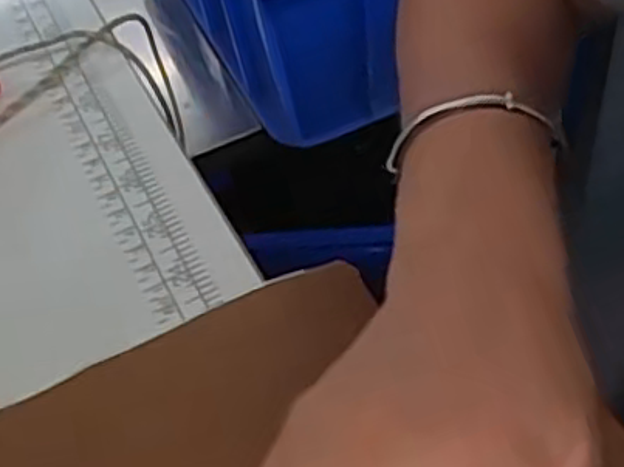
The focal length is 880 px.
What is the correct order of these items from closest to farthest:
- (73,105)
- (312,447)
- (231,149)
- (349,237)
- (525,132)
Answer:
(312,447), (525,132), (73,105), (231,149), (349,237)

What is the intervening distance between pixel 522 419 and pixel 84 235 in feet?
0.646

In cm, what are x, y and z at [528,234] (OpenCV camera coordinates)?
(6.5, 0.0, 25.9)

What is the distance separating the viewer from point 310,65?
63.9 cm

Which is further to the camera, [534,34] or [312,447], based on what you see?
[534,34]

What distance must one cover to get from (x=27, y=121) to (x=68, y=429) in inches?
5.61

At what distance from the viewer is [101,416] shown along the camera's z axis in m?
0.293

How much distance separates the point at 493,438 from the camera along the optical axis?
199mm

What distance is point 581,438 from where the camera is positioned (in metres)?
0.219

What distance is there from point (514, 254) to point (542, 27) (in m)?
0.184

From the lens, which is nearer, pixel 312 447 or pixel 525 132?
pixel 312 447

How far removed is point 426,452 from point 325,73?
486 millimetres

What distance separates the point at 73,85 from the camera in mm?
387

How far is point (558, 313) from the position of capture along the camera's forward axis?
9.31 inches

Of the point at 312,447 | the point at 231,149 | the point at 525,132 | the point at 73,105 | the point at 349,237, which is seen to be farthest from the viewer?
the point at 349,237

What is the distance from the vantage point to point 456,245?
259 mm

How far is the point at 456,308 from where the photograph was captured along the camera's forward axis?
0.231m

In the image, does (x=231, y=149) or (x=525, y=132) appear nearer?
(x=525, y=132)

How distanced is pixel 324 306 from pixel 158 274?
62 millimetres

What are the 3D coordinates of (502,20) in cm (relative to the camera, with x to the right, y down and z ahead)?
(8.6, -9.6, 39.2)

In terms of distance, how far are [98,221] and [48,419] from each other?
0.082 metres

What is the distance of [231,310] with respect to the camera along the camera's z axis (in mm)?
311

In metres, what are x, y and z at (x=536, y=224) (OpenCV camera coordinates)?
(0.068, -0.003, 0.261)
